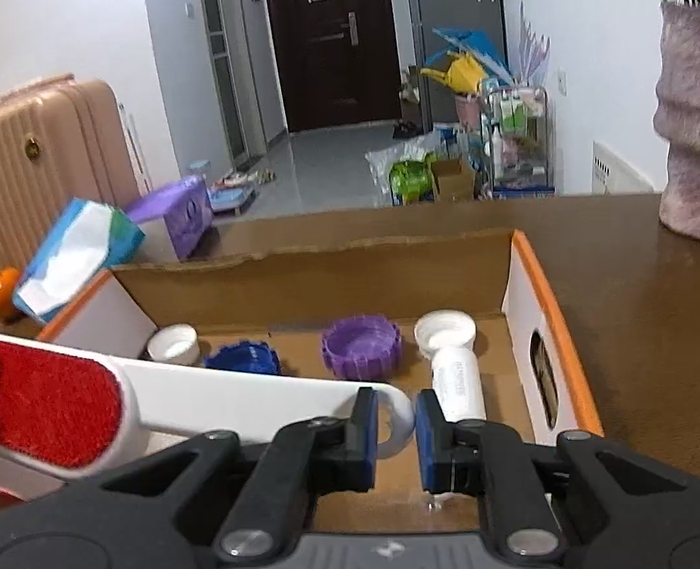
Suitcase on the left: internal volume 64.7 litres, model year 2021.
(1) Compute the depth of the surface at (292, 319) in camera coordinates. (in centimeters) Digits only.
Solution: 37.2
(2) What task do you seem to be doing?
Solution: Handling a lint brush at a box
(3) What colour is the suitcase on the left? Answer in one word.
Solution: Pink
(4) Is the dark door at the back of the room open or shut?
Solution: The dark door at the back is shut.
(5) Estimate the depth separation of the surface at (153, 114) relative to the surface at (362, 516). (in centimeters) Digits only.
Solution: 233.2
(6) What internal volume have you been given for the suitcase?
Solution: The suitcase's internal volume is 64.7 litres.
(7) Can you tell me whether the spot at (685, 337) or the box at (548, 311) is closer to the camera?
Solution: box
